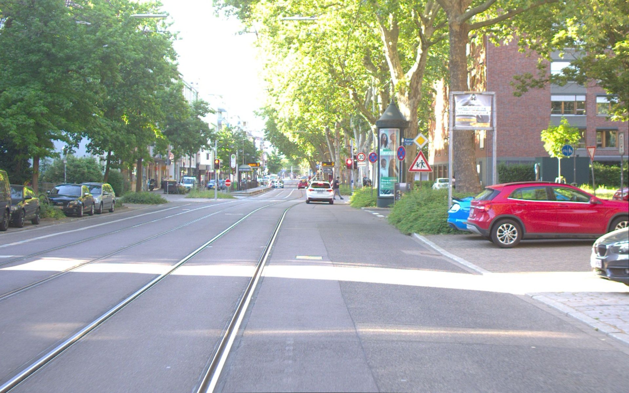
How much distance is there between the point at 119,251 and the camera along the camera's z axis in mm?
22653

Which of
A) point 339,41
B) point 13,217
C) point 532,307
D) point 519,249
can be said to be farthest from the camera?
point 339,41

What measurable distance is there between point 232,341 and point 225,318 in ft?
4.65

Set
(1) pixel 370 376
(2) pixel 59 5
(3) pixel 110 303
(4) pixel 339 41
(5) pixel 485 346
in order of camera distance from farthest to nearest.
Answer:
(4) pixel 339 41, (2) pixel 59 5, (3) pixel 110 303, (5) pixel 485 346, (1) pixel 370 376

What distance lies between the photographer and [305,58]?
63834 millimetres

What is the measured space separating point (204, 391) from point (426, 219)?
81.6 ft

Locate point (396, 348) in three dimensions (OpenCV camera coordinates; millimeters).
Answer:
(760, 1405, 10194)

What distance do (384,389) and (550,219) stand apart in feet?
59.5

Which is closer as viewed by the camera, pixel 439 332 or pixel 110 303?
pixel 439 332

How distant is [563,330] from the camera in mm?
12081

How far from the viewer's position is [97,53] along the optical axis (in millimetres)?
43762

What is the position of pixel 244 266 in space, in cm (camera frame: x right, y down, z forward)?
(-116, 125, 1917)

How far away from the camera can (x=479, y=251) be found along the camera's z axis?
989 inches

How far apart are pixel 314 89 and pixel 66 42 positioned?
1192 inches

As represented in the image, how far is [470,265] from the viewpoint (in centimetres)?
2202

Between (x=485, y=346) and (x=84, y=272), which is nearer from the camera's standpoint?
(x=485, y=346)

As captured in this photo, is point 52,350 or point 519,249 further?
point 519,249

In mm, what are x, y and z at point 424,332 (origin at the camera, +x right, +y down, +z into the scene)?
(1123, 1399, 11301)

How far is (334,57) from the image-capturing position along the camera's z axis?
64974mm

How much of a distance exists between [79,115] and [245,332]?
118ft

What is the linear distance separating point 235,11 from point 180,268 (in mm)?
22203

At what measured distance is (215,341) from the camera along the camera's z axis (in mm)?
10550

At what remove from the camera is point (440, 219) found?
31444 millimetres
